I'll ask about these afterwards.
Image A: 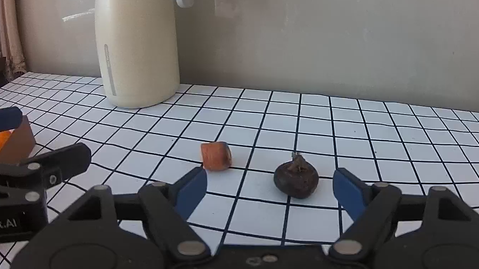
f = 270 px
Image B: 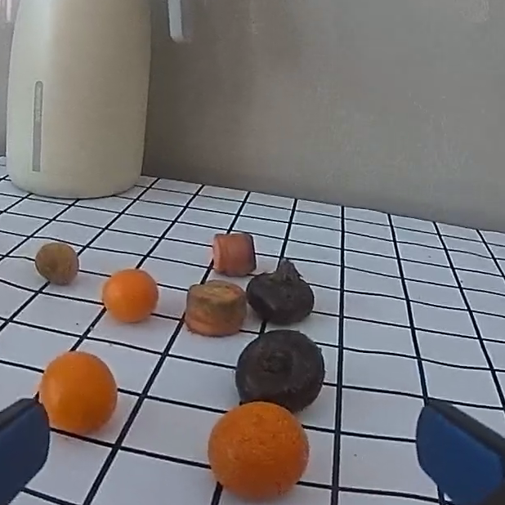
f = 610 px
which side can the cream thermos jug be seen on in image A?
left
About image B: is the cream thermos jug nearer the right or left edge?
left
